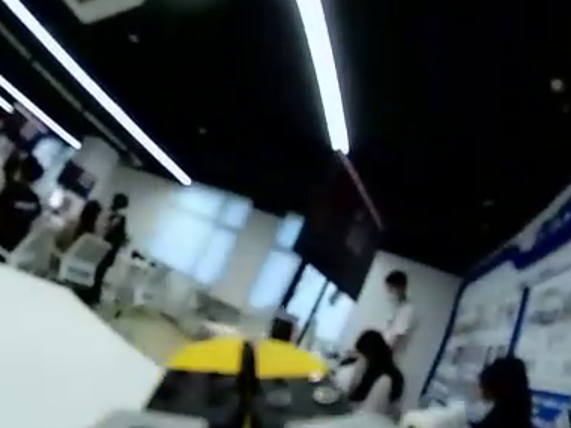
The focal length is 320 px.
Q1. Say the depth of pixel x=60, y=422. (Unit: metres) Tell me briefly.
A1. Estimated at 0.32 metres.

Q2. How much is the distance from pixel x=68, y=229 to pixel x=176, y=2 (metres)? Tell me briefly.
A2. Roughly 2.23 metres.

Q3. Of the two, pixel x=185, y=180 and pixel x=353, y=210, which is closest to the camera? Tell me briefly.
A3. Pixel x=353, y=210 sits closer.

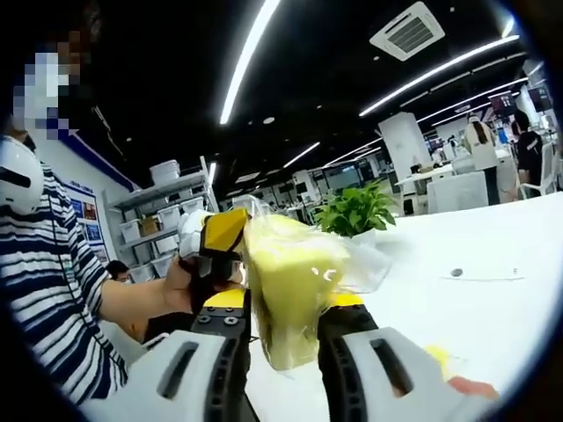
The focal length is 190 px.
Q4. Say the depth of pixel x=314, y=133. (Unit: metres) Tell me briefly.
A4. Estimated at 4.57 metres.

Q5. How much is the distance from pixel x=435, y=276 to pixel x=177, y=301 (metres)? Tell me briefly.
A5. Roughly 0.61 metres.

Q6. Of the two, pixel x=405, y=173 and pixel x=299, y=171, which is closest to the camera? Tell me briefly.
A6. Pixel x=405, y=173 sits closer.

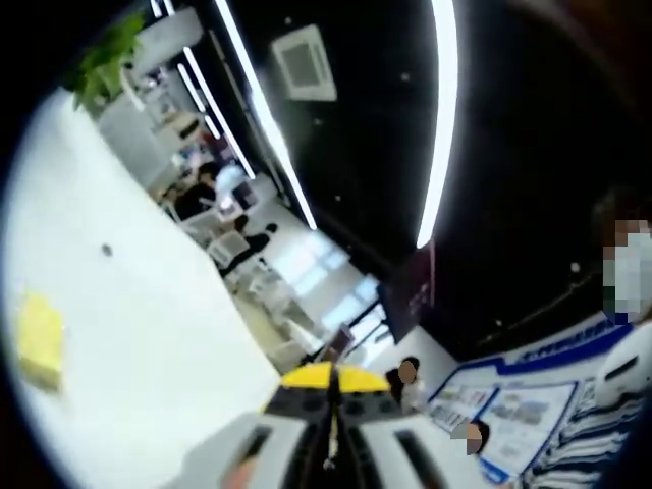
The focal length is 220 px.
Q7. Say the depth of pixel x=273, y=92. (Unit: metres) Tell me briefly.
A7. Estimated at 2.56 metres.

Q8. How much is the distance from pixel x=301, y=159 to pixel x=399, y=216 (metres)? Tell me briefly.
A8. Roughly 2.15 metres.

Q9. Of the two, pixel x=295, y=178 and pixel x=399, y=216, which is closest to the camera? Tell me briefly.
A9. Pixel x=399, y=216 sits closer.

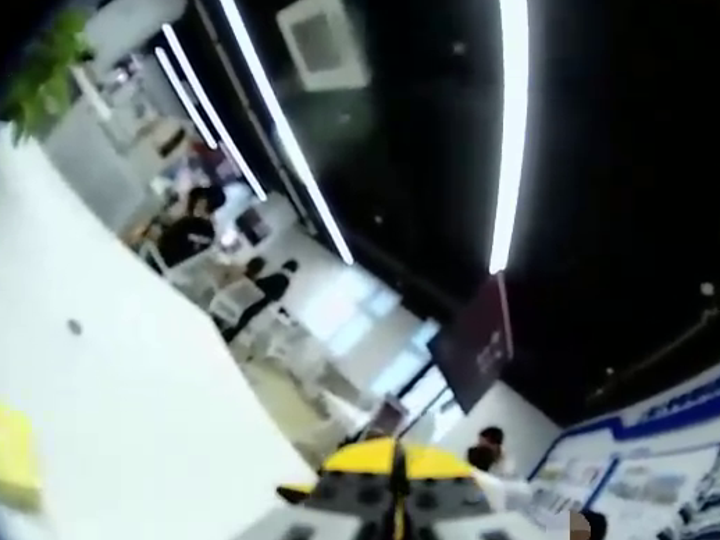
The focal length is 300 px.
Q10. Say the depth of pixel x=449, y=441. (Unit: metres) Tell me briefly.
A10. Estimated at 3.30 metres.

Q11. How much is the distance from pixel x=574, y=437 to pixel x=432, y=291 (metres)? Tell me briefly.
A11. Roughly 2.94 metres.

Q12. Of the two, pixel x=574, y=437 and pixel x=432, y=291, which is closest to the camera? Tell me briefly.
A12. Pixel x=574, y=437 sits closer.

